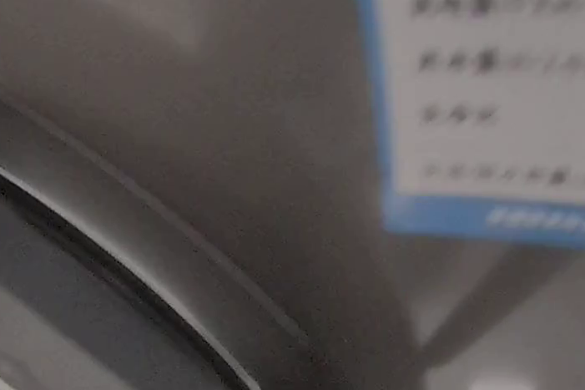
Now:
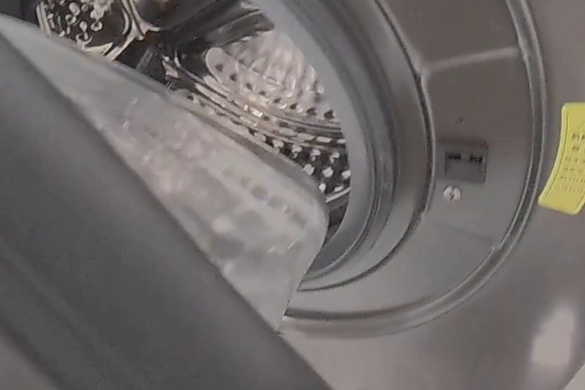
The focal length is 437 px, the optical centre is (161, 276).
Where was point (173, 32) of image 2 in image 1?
hidden
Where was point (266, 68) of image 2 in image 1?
hidden
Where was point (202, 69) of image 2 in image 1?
hidden
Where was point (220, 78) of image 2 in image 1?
hidden
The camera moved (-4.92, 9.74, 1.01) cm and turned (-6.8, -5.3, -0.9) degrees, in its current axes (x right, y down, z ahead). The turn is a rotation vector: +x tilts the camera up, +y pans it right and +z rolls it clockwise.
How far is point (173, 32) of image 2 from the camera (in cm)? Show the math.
Match in image 1: hidden, so can't triangulate
Estimated depth ≈ 53.8 cm
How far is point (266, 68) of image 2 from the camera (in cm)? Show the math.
Match in image 1: hidden, so can't triangulate
Estimated depth ≈ 51.4 cm
